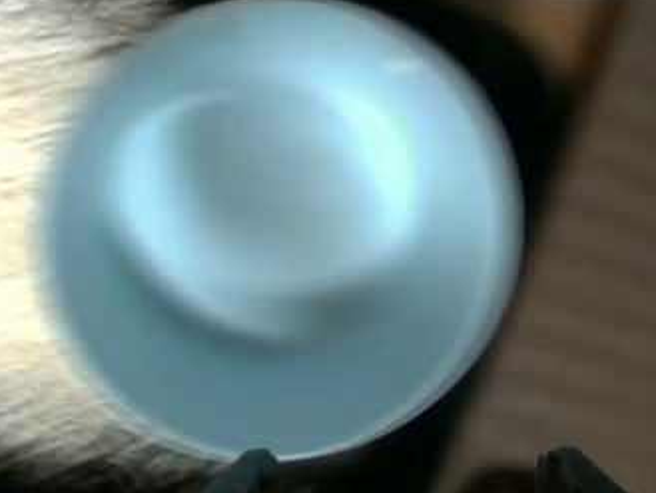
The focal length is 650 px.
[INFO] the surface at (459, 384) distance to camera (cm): 23.8
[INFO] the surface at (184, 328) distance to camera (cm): 21.0
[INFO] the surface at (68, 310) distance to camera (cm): 19.4
